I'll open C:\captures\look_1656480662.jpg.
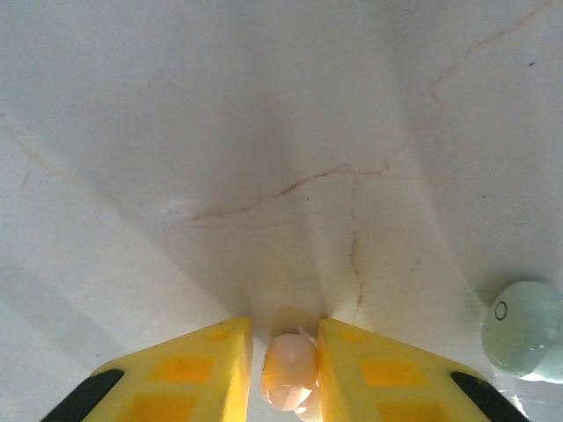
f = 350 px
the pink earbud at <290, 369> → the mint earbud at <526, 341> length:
5 cm
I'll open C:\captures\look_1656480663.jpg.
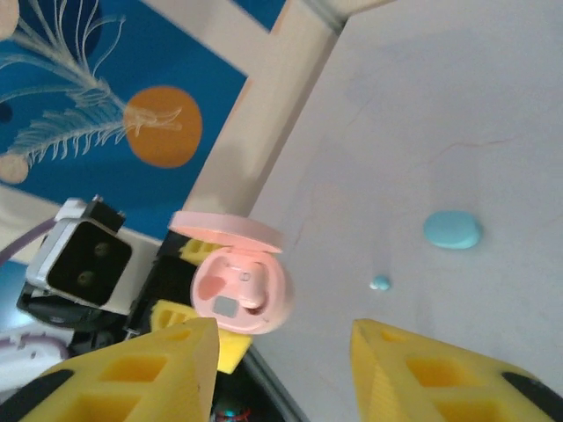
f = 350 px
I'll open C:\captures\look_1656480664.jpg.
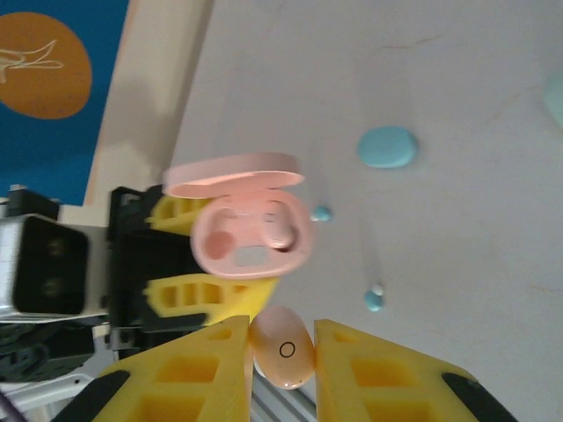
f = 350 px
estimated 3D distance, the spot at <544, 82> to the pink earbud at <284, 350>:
33 cm
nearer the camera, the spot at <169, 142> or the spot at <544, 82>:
the spot at <544, 82>
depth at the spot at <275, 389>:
45 cm
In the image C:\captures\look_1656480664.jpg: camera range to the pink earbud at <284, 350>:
8 cm
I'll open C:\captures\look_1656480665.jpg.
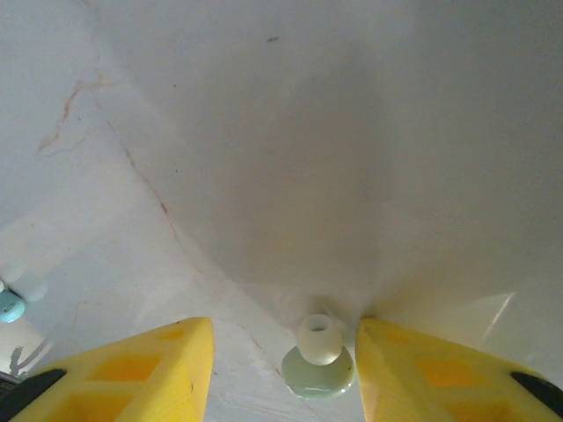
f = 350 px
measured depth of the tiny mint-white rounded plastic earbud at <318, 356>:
9 cm
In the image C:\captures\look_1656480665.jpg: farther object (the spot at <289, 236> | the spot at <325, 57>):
the spot at <289, 236>
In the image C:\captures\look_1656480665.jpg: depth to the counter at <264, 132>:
7 cm
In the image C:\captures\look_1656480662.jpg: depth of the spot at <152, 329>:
10 cm
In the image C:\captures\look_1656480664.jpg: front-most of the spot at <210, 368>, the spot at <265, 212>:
the spot at <210, 368>
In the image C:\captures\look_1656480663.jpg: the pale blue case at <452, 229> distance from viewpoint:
38 cm
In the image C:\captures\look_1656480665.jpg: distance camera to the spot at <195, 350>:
8 cm
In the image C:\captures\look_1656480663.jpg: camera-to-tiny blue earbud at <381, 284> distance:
44 cm
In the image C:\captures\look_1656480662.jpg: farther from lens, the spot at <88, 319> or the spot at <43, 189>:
the spot at <88, 319>
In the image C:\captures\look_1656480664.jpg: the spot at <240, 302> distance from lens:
16 cm
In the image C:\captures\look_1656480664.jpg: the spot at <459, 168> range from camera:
32 cm
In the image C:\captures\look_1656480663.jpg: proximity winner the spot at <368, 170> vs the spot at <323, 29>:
the spot at <368, 170>
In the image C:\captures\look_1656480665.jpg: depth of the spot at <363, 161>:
6 cm
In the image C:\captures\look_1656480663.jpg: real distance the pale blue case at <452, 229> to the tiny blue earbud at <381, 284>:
11 cm
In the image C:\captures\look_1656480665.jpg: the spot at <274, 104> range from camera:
6 cm
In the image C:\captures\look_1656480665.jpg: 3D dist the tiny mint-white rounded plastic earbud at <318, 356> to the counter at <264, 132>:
6 cm
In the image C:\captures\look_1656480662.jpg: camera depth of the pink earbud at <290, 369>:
8 cm
